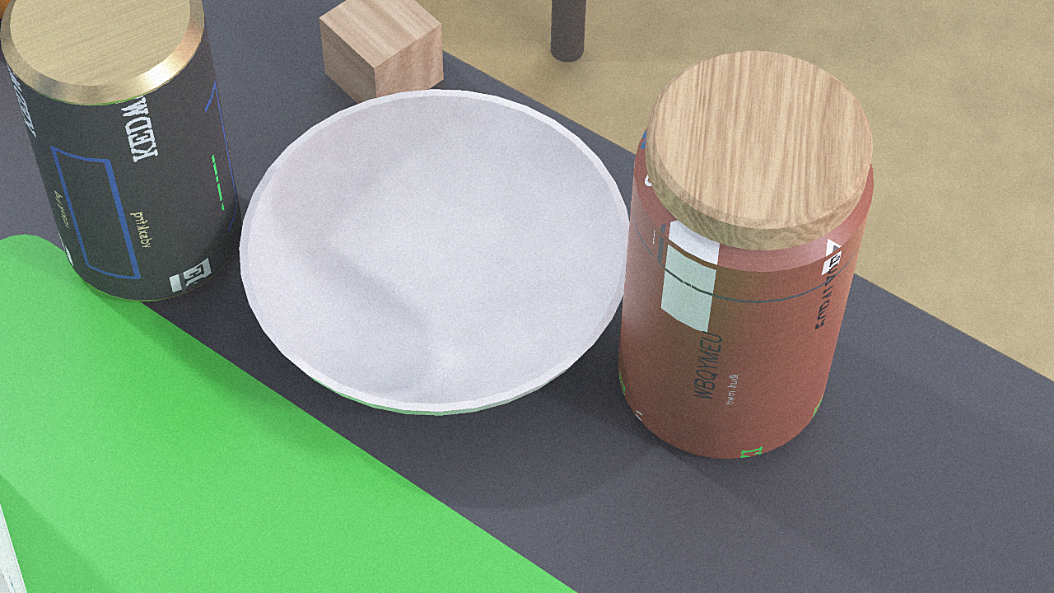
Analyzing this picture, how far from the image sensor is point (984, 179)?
1.665 metres

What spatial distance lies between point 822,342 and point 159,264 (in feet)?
0.772

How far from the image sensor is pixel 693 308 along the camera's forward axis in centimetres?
64.6

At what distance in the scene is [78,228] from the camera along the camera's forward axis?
722 millimetres

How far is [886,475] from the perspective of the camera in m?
0.720

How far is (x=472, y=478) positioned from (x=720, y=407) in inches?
3.63

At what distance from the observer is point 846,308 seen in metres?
0.759

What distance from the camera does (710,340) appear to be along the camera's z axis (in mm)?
657

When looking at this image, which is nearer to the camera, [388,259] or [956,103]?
[388,259]

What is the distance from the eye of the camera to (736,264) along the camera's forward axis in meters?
0.621

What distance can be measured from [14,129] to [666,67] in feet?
3.231

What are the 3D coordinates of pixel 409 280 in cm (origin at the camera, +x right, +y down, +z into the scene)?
(-4.3, -0.6, 75.9)

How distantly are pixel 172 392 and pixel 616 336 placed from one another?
16.0cm

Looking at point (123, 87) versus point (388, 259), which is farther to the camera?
point (388, 259)

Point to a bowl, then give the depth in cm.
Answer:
[435, 251], 76.6 cm

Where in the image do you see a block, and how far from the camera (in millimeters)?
(381, 48), 782 millimeters

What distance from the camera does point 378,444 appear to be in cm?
72.6

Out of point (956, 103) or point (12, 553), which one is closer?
point (12, 553)

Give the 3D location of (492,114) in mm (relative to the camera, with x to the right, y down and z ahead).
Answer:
(-13, -68, 769)
